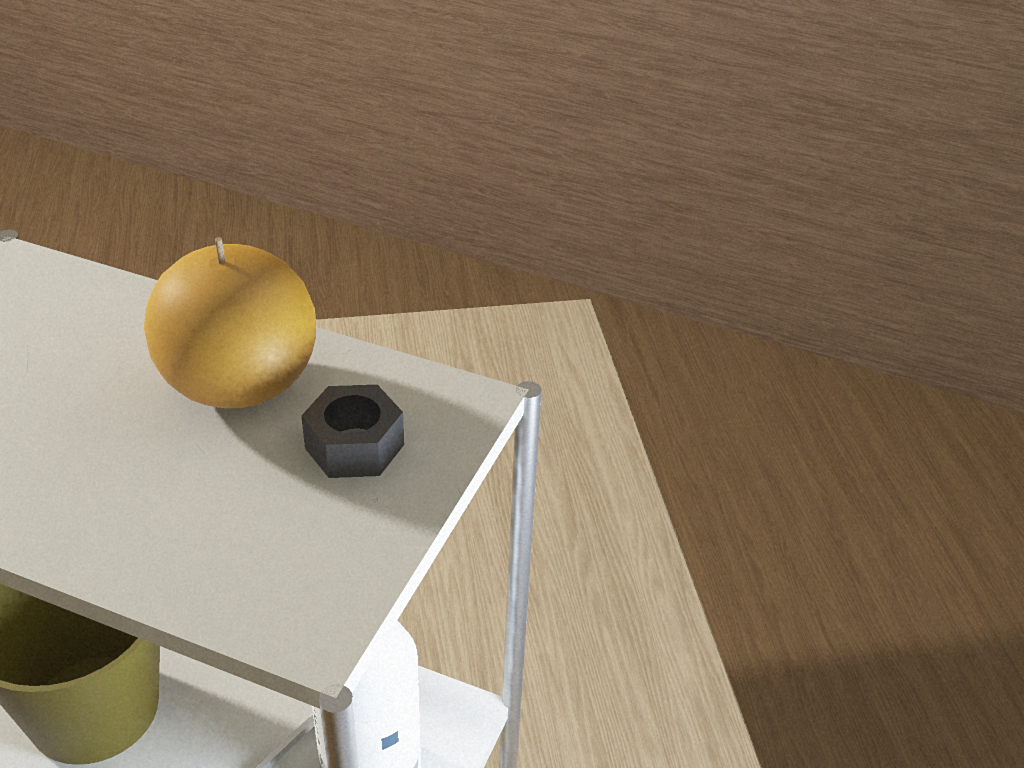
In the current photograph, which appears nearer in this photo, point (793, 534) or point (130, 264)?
point (793, 534)

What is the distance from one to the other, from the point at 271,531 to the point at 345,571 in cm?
3.2

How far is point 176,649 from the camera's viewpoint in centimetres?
38.5

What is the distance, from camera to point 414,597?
1.211 metres

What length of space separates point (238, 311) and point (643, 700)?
2.639 feet

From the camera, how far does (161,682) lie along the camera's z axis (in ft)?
2.018

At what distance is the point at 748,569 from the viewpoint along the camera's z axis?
2.309 m

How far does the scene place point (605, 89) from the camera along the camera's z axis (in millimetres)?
2633

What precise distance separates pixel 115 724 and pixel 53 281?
209 mm

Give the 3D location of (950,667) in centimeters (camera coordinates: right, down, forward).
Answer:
(79.0, 51.0, 214.9)

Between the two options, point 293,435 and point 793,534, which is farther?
point 793,534

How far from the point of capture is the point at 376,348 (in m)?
0.493

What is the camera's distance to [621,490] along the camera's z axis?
4.381 ft

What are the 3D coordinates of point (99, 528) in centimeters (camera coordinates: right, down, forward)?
(-14.3, 5.0, 41.3)

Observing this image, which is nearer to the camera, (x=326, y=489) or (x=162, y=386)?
(x=326, y=489)

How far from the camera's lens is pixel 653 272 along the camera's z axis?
2.874 metres

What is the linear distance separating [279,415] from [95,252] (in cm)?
278.3
